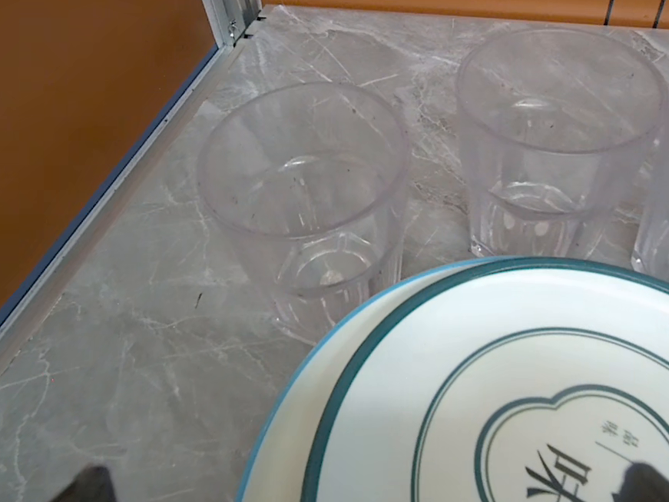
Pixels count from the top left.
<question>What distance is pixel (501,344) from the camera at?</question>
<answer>199 millimeters</answer>
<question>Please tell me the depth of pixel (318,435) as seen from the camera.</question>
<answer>172 millimeters</answer>
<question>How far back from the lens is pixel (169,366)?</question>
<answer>258 millimeters</answer>
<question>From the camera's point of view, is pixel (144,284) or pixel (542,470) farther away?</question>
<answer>pixel (144,284)</answer>
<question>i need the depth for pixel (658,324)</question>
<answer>191 millimeters</answer>
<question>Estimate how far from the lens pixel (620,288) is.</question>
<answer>198 millimeters</answer>
